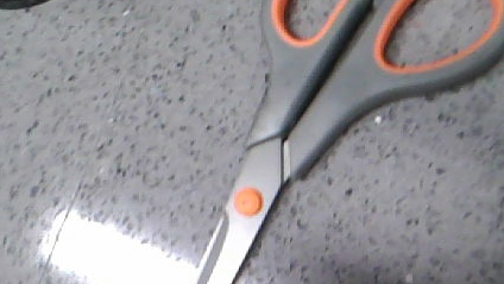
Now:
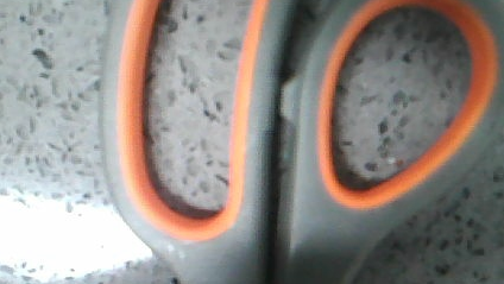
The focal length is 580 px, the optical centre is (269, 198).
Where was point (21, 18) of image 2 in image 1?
out of view
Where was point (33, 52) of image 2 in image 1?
out of view
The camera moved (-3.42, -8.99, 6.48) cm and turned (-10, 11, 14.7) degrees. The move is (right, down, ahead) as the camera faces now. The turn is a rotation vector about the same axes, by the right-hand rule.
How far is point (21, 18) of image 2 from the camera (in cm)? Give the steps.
In image 1: out of view, so can't triangulate
Depth by eye ≈ 12.0 cm
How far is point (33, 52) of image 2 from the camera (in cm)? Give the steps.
In image 1: out of view, so can't triangulate
Depth by eye ≈ 12.1 cm
